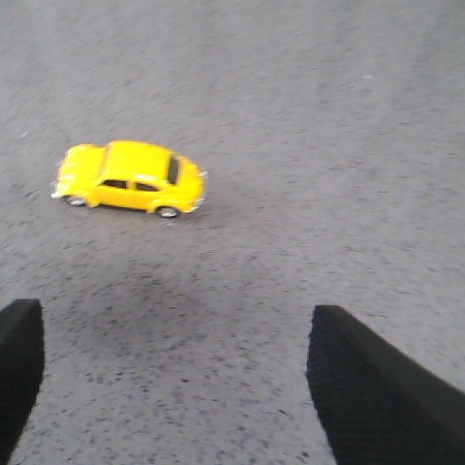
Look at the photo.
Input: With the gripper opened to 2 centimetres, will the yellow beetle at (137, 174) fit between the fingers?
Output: No.
